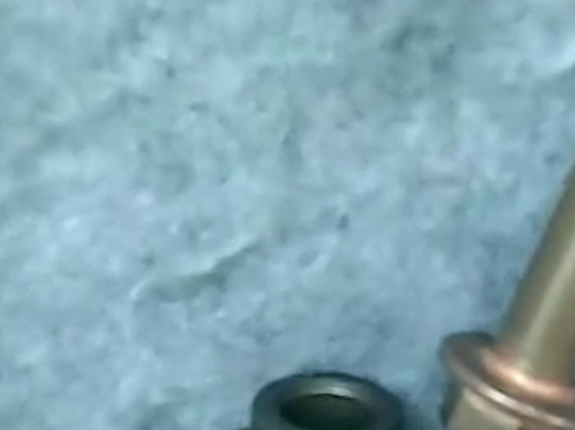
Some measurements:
Estimate the camera's range to the point at (360,7). Round it.
Answer:
Maybe 4 inches.
Estimate how far from the lens the point at (163,98) is. Round it.
Answer:
Looks like 4 inches.
The point at (409,329) to the point at (429,122), how far? Round it.
Answer:
The distance is about 1 inch.
What's the depth to the point at (502,96)? Round it.
Answer:
The depth is 4 inches.
